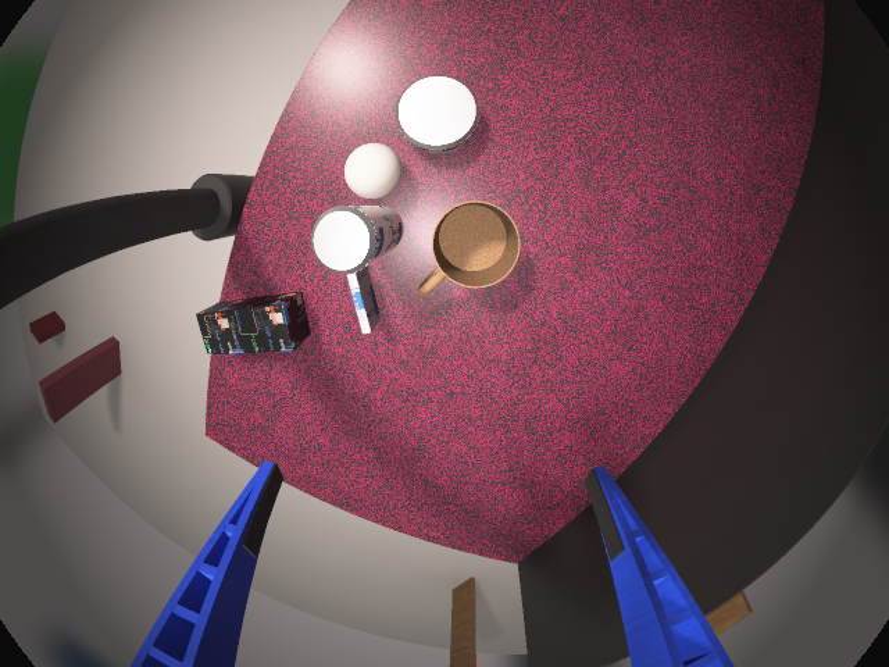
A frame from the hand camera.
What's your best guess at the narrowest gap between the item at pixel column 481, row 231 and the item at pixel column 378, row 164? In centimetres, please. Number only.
5.8
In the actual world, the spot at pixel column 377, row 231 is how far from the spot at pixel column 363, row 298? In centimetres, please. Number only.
11.6
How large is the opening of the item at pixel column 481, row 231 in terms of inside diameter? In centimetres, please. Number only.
7.7
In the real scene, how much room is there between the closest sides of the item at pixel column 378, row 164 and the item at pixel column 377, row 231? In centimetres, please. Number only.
0.7
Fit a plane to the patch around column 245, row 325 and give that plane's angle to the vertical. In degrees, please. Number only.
90
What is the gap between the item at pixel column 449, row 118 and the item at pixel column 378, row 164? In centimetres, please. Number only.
1.8
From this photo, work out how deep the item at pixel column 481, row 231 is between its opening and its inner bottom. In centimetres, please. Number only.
6.9
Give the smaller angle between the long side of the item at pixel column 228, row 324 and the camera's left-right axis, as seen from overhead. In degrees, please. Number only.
4
